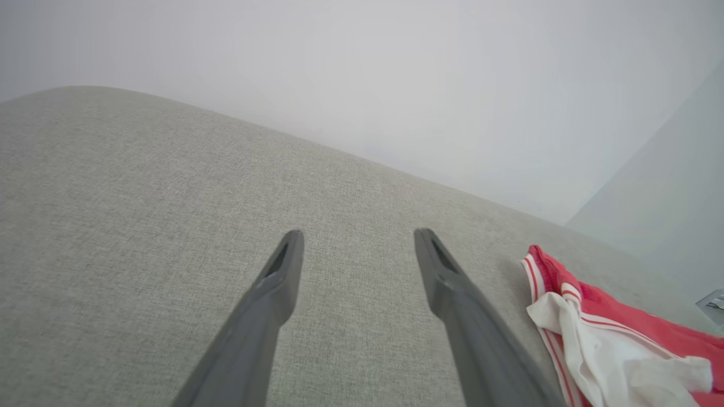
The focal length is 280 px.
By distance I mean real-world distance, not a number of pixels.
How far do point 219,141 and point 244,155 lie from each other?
0.035 metres

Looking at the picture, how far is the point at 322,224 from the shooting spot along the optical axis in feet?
0.788

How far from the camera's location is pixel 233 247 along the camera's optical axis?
0.193 m

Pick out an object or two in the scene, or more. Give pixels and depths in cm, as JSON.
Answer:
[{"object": "pale wall", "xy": [396, 68], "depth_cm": 48.8}]

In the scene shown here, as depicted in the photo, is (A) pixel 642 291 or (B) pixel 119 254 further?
(A) pixel 642 291

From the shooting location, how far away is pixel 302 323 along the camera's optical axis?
0.166 meters

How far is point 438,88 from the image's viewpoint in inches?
20.15

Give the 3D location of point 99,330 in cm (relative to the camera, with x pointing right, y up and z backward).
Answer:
(-13.0, -7.0, -13.0)

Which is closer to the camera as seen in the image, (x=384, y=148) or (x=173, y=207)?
(x=173, y=207)

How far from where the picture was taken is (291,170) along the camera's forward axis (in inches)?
11.68

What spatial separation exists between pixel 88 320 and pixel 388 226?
0.213 m

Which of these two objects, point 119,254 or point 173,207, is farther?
point 173,207

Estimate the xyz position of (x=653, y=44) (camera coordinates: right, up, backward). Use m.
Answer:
(0.538, 0.268, -0.472)

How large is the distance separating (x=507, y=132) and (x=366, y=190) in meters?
0.416

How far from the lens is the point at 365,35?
1.497 ft

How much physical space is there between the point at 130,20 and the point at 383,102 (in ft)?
1.414

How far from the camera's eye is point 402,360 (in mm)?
167

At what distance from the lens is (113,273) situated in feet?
0.505
